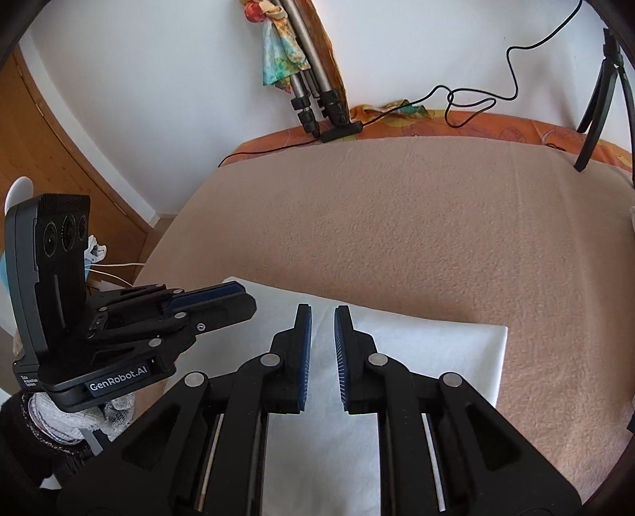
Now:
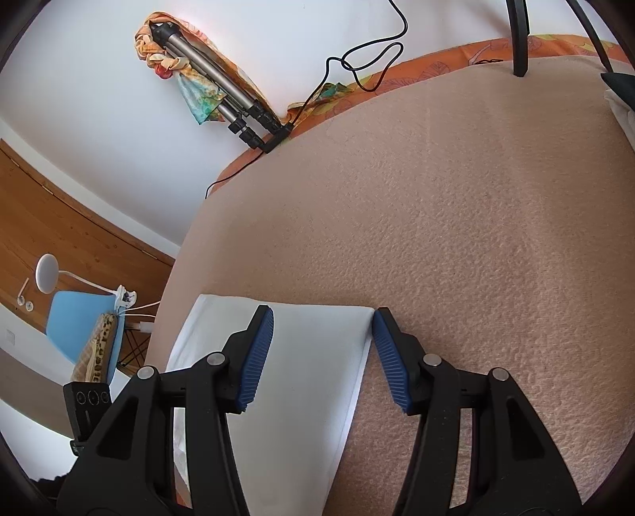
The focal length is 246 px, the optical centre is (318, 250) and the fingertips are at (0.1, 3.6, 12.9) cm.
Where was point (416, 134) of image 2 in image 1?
[510, 190]
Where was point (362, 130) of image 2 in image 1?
[456, 164]
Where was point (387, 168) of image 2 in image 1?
[490, 211]
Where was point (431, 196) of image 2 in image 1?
[527, 247]
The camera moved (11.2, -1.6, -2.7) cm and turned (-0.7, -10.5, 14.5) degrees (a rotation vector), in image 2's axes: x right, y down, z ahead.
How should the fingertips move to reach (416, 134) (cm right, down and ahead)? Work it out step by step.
In image 1: (510, 190)
Lens distortion: too large to triangulate
Depth ≈ 16.4 cm
Right of the camera ≈ 7.7 cm
Down from the camera ≈ -9.0 cm
From the fingertips = (right, down, depth) - fingertips = (7.7, -9.0, 16.4) - (0.1, 3.6, 12.9) = (7.6, -12.6, 3.5) cm
Between the fingers? no
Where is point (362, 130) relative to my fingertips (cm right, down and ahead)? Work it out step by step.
In image 1: (456, 164)
Lens distortion: too large to triangulate
Depth ≈ 21.3 cm
Right of the camera ≈ 4.3 cm
Down from the camera ≈ -11.5 cm
From the fingertips = (right, down, depth) - fingertips = (4.3, -11.5, 21.3) - (0.1, 3.6, 12.9) = (4.2, -15.1, 8.4) cm
Between the fingers? no
